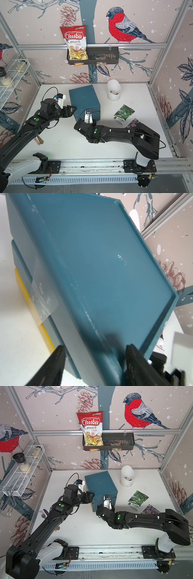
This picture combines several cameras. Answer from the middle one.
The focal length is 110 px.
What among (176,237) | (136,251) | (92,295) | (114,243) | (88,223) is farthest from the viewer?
(176,237)

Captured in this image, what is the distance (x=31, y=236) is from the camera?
95mm

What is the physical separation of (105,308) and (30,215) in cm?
10.7

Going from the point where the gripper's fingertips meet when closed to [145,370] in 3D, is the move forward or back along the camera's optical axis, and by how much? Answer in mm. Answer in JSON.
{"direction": "back", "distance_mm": 30}

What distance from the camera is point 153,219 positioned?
73.2 centimetres

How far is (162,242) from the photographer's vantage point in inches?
28.09

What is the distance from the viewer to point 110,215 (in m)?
0.181

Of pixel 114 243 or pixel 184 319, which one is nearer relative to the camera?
pixel 114 243

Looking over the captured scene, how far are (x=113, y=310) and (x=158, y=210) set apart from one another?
842mm

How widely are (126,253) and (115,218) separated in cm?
6.7

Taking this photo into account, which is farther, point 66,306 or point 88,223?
point 88,223

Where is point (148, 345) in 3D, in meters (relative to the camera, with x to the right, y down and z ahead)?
(0.060, 0.061, 0.127)

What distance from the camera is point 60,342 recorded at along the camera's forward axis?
0.130 meters

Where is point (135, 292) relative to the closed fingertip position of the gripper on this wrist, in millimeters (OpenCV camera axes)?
(53, -45, 53)

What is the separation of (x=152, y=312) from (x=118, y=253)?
95 millimetres

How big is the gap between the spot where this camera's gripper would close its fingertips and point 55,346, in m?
0.093

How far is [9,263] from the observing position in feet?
0.913

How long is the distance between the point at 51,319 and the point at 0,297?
0.197 metres

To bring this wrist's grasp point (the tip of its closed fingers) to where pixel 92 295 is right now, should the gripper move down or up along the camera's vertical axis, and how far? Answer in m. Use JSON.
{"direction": "up", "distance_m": 0.043}

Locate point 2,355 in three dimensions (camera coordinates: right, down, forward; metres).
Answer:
(-0.186, 0.122, 0.215)

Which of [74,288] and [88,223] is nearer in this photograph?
[74,288]

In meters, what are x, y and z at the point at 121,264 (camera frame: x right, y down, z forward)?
(0.035, -0.032, 0.152)

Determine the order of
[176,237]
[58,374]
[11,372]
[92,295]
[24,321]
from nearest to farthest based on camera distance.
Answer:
1. [58,374]
2. [92,295]
3. [11,372]
4. [24,321]
5. [176,237]

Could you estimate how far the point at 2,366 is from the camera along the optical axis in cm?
21.0

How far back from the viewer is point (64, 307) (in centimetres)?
9.1

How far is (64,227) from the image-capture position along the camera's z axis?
0.116m

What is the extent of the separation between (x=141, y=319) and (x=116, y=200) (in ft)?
0.693
